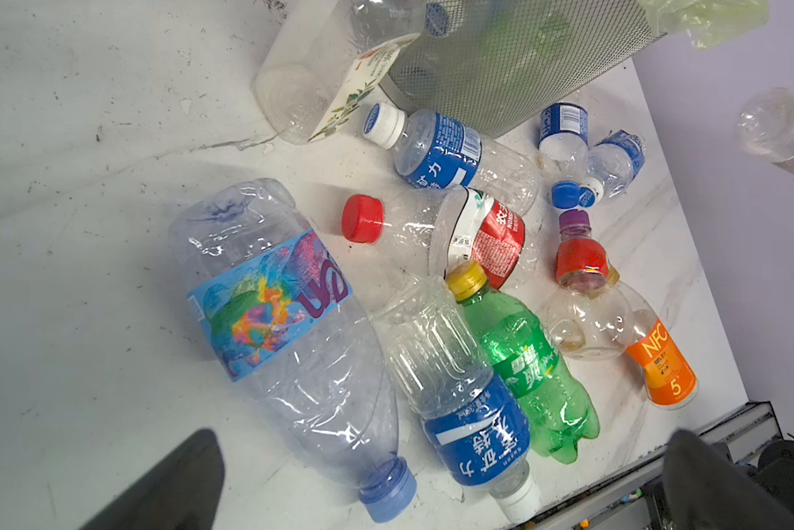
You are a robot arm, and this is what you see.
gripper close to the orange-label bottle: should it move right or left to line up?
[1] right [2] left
[1]
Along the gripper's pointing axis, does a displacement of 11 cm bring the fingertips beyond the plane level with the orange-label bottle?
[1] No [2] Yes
[1]
